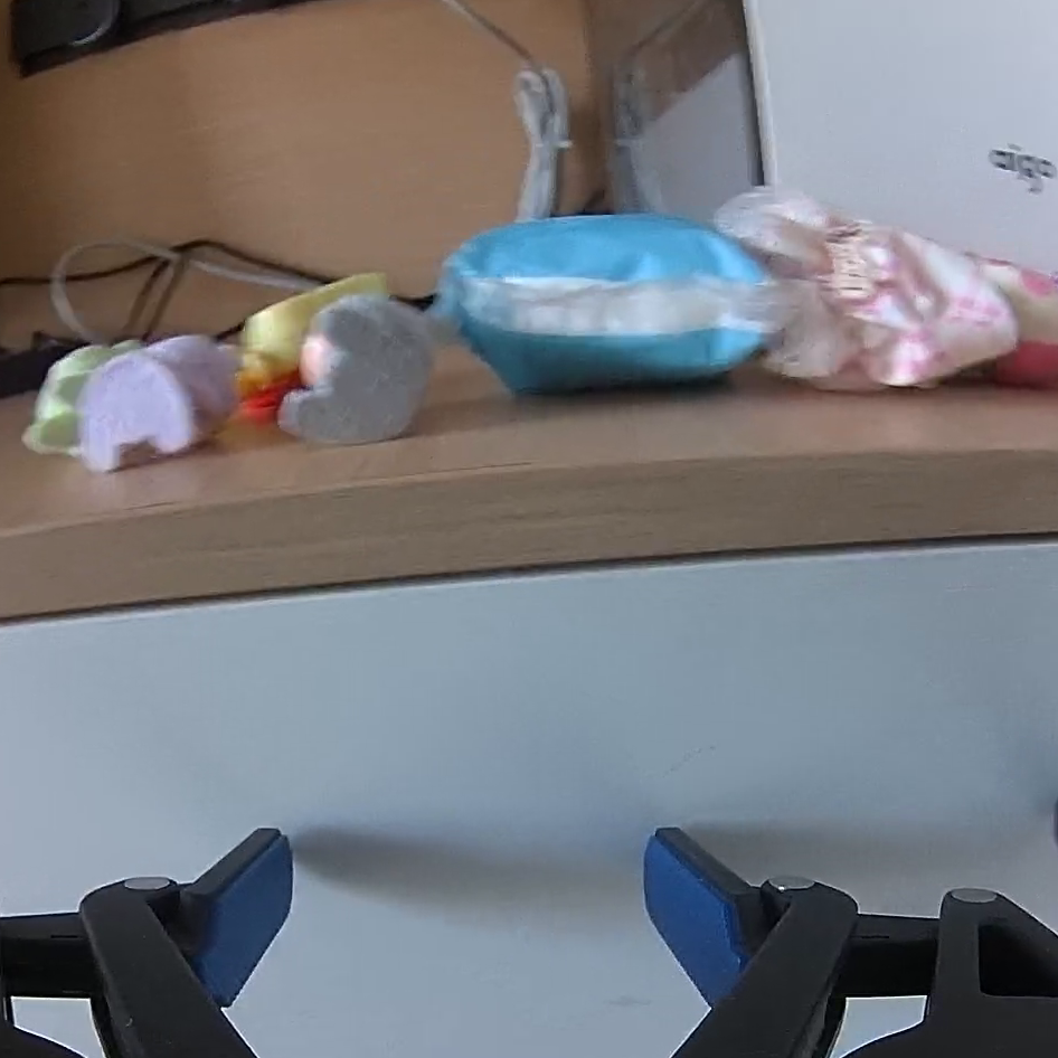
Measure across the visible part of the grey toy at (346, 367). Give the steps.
Real size ≈ 2.5 cm
Opposite edges: (301, 351), (426, 396)
Size in the image = √((426 − 301)² + (396 − 351)²) = 133 px
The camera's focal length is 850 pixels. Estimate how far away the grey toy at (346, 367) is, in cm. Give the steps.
Distance from the camera = focal length × real size ÷ size in the image = 850 × 2.5 ÷ 133 = 16.0 cm
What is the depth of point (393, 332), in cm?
15.5
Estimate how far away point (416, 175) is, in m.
0.57
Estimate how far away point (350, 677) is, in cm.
14.6
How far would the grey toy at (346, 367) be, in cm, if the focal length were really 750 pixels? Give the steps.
Distance from the camera = focal length × real size ÷ size in the image = 750 × 2.5 ÷ 133 = 14.1 cm
